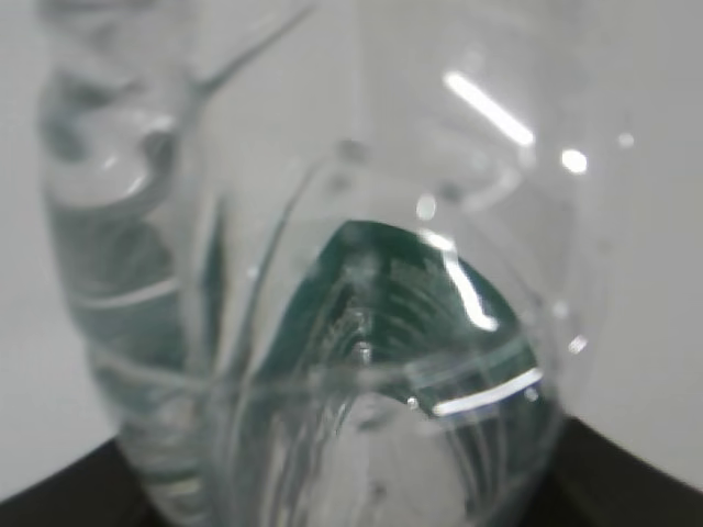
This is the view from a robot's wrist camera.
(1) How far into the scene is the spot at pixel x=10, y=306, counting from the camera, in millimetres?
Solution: 271
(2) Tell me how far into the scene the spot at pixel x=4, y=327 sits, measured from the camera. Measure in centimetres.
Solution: 26.9
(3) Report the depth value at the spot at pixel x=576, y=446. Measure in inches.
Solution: 3.0
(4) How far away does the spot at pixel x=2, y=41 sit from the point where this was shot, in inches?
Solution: 10.2
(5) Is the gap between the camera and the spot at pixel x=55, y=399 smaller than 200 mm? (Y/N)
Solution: N.
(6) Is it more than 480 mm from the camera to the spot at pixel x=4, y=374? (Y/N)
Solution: N.
